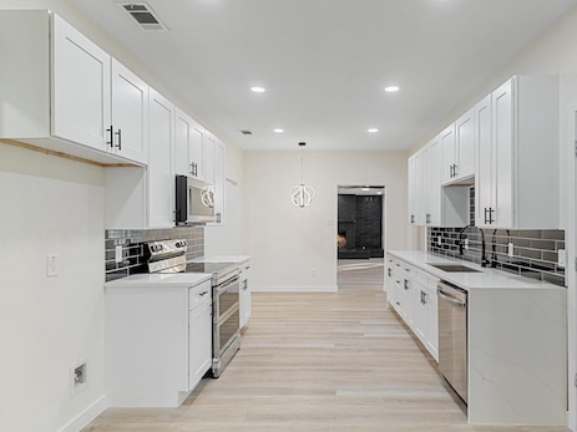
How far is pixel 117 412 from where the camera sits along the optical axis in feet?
9.47

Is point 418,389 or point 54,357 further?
point 418,389

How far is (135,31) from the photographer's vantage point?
3.05 m

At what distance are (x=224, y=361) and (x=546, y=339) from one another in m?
2.62

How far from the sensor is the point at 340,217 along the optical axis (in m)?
14.3

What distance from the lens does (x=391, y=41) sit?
298 cm

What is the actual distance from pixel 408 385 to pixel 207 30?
10.4ft

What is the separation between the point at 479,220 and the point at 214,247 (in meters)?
4.03

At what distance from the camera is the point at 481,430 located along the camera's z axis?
7.96ft

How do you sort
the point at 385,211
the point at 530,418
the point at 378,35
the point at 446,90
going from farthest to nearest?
the point at 385,211, the point at 446,90, the point at 378,35, the point at 530,418

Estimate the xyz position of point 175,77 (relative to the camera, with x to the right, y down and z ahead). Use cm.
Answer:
(-108, -133, 398)

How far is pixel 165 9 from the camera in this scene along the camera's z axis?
8.86 feet

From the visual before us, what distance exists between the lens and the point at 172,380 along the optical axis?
2.92m

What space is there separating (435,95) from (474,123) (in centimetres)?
108

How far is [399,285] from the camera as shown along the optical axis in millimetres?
5067

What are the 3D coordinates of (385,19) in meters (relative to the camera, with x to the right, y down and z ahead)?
(0.67, -1.33, 2.67)

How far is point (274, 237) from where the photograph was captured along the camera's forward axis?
773cm

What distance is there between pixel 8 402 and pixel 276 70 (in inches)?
119

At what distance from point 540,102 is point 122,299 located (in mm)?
3232

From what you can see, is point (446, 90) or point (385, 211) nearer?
point (446, 90)

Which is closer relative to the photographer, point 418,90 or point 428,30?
point 428,30

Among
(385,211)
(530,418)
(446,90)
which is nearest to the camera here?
(530,418)

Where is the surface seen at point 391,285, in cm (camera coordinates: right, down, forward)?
(154, 103, 570)
